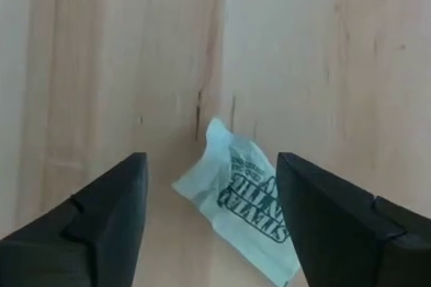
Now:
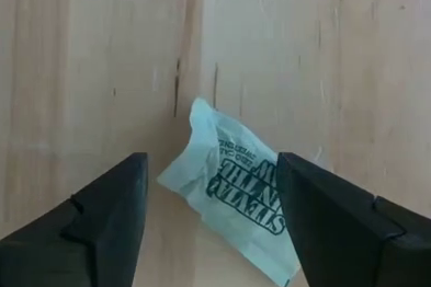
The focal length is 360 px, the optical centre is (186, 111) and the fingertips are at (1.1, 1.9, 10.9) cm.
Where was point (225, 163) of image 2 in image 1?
[236, 178]
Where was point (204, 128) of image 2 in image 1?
[218, 145]
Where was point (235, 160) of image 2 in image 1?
[244, 175]
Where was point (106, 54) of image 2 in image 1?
[135, 84]
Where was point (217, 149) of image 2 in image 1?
[229, 165]
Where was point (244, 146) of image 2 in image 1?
[253, 162]
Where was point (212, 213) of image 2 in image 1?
[222, 221]
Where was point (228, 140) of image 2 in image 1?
[239, 157]
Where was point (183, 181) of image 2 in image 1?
[196, 190]
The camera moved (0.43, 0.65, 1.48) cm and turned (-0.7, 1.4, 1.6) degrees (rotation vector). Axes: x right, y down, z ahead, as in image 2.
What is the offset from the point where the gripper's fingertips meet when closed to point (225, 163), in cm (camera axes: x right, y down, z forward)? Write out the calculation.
Same point in image 1: (236, 178)
Lens distortion: small
With the camera's turn undone = (236, 178) rotated by (0.7, -1.4, -1.6) degrees = (229, 172)
Shift in y = 172 - 163 = 9 px, too small to triangulate
Depth ≈ 10.5 cm
Right of the camera = (x - centre x) * depth / focal length = (225 - 186) * 10.5 / 360 = 1.1 cm
Down from the camera = (y - centre y) * depth / focal length = (163 - 111) * 10.5 / 360 = 1.5 cm
From the fingertips = (right, down, depth) - fingertips = (1.1, 1.5, 10.5) - (1.1, 1.9, 10.9) = (0.0, -0.4, -0.4) cm
Between the fingers? yes
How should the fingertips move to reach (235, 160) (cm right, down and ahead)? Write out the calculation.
Same point in image 1: (244, 175)
Lens distortion: small
With the camera's turn undone = (244, 175) rotated by (0.7, -1.4, -1.6) degrees = (237, 169)
Shift in y = 169 - 160 = 9 px, too small to triangulate
Depth ≈ 10.6 cm
Right of the camera = (x - centre x) * depth / focal length = (235 - 186) * 10.6 / 360 = 1.4 cm
Down from the camera = (y - centre y) * depth / focal length = (160 - 111) * 10.6 / 360 = 1.4 cm
From the fingertips = (right, down, depth) - fingertips = (1.4, 1.4, 10.6) - (1.1, 1.9, 10.9) = (0.3, -0.5, -0.3) cm
Between the fingers? yes
